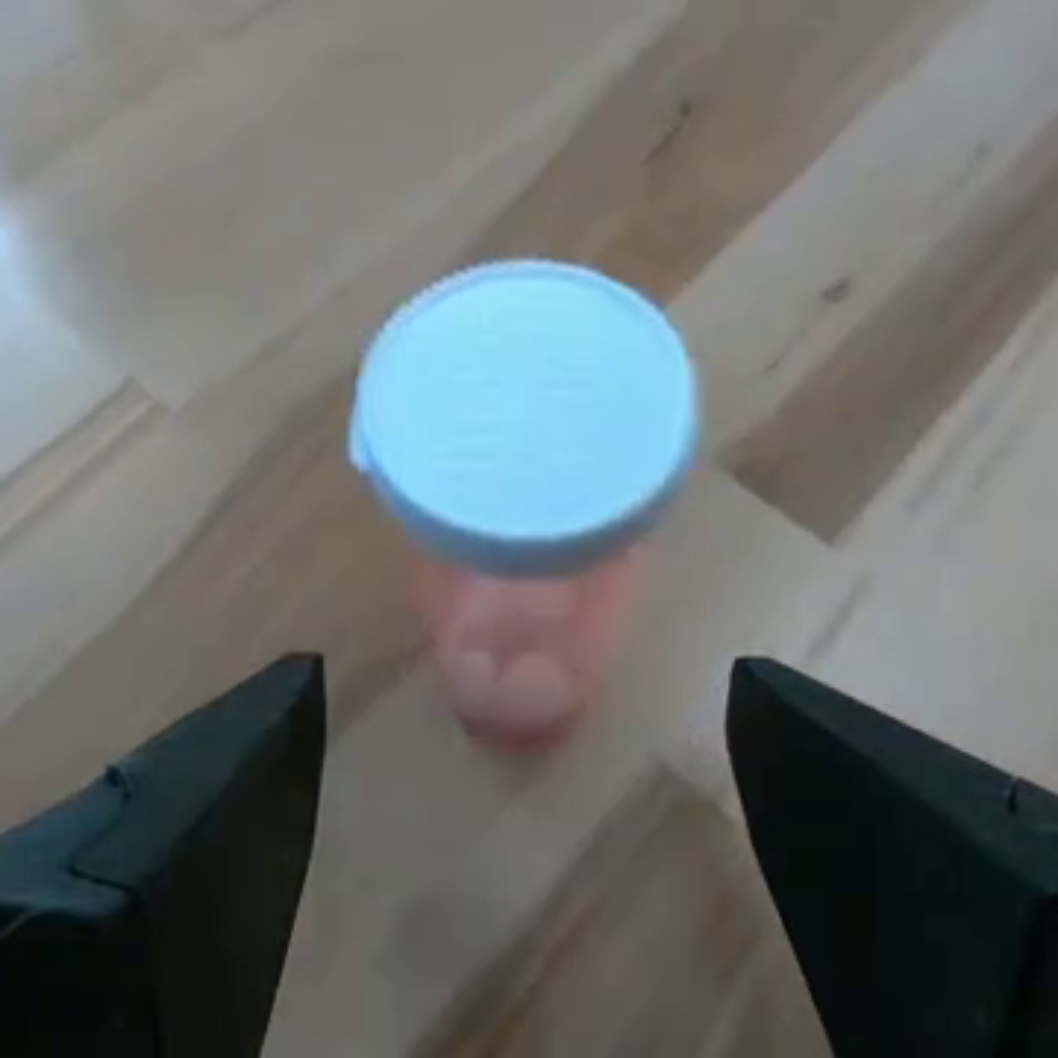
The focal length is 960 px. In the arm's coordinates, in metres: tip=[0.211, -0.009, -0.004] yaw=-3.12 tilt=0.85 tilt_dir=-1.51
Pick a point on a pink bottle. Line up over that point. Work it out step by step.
Pink bottle: pixel (527, 409)
Going straight down, the gripper lands at: (546, 702)
Gap right in the image ≈ -0.003 m
Gap up in the image ≈ 0.008 m
Image right, in the arm's axes = (cos(yaw), sin(yaw)) = (cos(-3.12), sin(-3.12)) = (-1.000, -0.022)
Image up, in the arm's axes = (-sin(yaw), cos(yaw)) = (0.022, -1.000)
Move = gap right * image right + gap up * image up = -0.003 * (-1.000, -0.022) + 0.008 * (0.022, -1.000) = (0.003, -0.008) m
New position = tip + move = (0.211, -0.009) + (0.003, -0.008) = (0.214, -0.017) m
Length of the move = sqrt(0.003^2 + (-0.008)^2) = 0.009 m
Lined up to begin with (within 0.02 m)? 0.009 < 0.02, so yes
